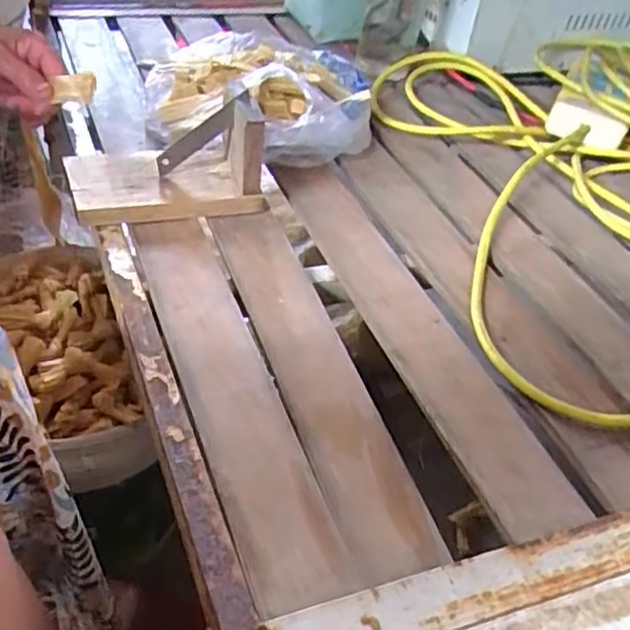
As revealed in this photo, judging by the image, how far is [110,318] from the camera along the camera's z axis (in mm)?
631

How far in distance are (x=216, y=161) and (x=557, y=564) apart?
42.8 cm

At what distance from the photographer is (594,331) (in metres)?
0.564

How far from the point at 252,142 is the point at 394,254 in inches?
6.08

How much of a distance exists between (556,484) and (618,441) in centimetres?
6.5

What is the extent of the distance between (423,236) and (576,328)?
5.92 inches

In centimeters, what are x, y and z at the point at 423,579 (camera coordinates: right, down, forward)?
(5.9, 14.4, 38.2)

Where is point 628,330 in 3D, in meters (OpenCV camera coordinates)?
(0.248, 0.013, 0.569)

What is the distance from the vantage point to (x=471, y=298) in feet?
1.865

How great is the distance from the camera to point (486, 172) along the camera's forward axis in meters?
0.744

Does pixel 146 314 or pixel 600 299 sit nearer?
pixel 146 314

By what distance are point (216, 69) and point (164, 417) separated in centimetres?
41.3

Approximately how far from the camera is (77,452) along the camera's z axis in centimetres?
54.3

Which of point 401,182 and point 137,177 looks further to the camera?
point 401,182

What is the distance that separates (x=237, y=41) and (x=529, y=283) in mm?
471

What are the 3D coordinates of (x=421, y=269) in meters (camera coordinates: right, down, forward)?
(0.093, -0.039, 0.619)

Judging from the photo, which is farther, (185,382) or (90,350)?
(90,350)

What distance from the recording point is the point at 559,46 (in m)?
0.913

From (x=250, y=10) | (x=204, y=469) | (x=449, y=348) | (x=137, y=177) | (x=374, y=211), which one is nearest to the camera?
(x=204, y=469)

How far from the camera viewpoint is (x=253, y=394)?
46.2 centimetres

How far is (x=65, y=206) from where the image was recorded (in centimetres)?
74.9

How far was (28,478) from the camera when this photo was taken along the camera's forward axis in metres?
0.407

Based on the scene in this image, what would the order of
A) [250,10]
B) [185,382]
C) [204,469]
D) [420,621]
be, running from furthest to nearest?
[250,10]
[185,382]
[204,469]
[420,621]
